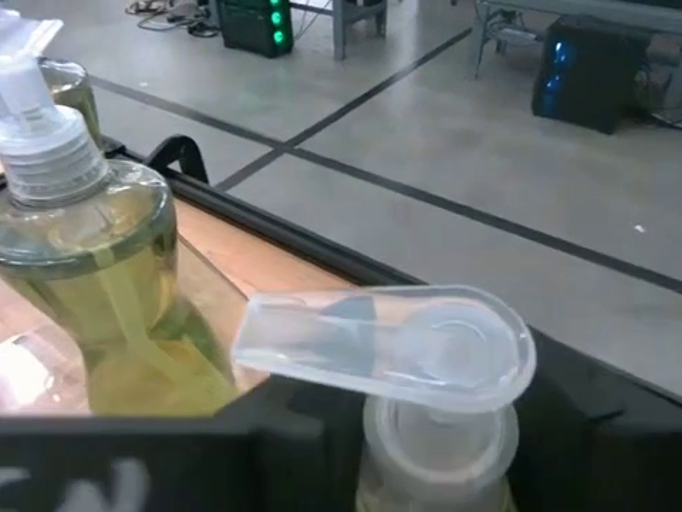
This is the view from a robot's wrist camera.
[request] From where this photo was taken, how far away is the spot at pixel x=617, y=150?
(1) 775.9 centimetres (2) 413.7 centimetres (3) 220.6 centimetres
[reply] 3
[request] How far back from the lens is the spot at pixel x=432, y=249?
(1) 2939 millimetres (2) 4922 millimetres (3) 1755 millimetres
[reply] 3
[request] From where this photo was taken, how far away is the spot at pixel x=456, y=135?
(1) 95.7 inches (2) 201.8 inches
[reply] 1
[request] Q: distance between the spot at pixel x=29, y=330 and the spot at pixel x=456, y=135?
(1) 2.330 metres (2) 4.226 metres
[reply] 1
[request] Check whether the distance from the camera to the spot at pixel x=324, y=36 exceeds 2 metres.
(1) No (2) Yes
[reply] 2
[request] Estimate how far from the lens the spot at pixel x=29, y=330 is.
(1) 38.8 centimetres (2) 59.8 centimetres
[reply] 1
